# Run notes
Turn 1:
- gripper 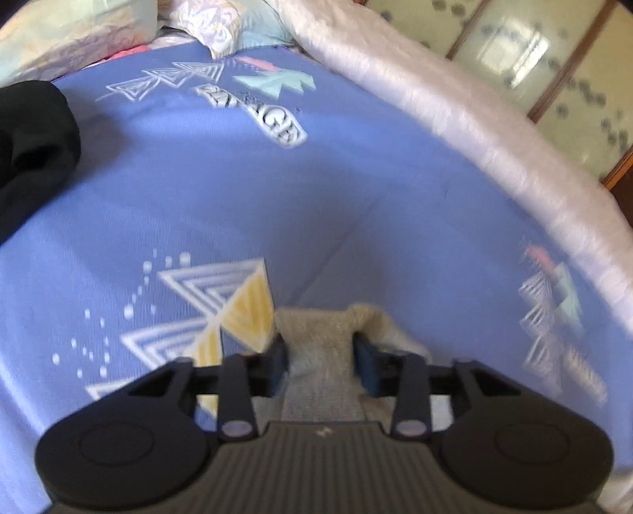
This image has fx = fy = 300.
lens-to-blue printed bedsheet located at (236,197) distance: 22.0 centimeters
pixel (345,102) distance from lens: 41.8 centimeters
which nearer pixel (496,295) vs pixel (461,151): pixel (496,295)
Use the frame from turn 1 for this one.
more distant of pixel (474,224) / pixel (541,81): pixel (541,81)
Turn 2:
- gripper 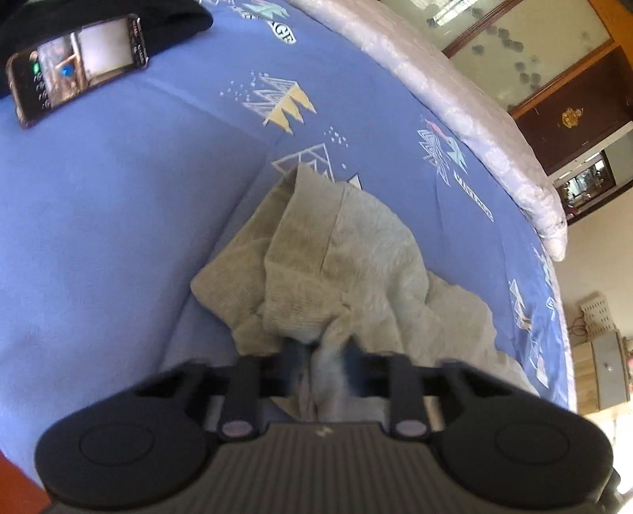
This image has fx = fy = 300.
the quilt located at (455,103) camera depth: 72.4 centimeters
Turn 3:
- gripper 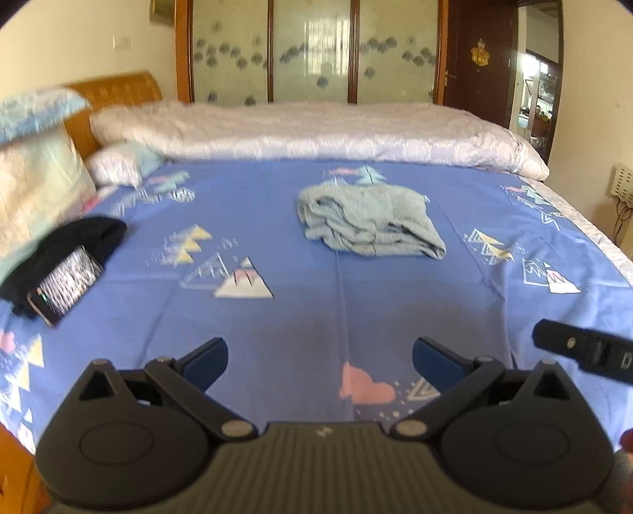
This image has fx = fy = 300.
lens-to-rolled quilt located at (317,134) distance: 94.6 centimeters
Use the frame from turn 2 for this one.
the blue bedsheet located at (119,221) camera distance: 16.7 centimeters
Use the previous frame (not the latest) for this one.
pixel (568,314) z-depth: 148.8 centimeters
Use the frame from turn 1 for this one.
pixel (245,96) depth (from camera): 31.6 centimeters
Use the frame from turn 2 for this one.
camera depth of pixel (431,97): 71.1 centimeters
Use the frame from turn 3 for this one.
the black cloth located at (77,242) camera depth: 44.4 centimeters
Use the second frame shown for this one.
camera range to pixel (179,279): 18.1 centimeters
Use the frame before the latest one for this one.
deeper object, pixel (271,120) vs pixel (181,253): pixel (271,120)
